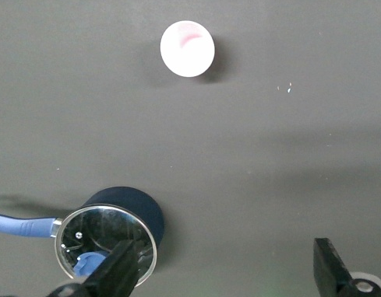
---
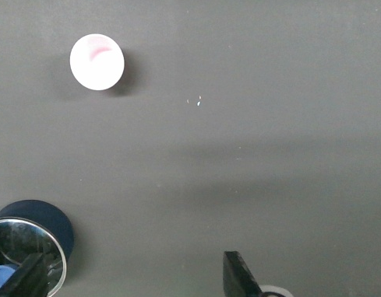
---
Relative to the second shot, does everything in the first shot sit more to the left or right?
right
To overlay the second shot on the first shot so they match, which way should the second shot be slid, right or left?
right
